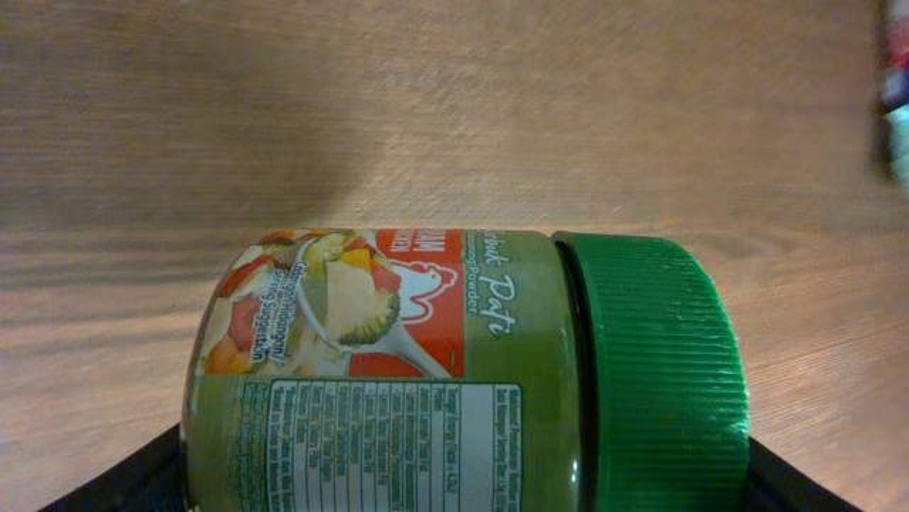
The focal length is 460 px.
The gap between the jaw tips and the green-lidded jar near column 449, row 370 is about 1.3 in.
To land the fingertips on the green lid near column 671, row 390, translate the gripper 1.3 in to the right, 1.0 in up and 0.7 in back.
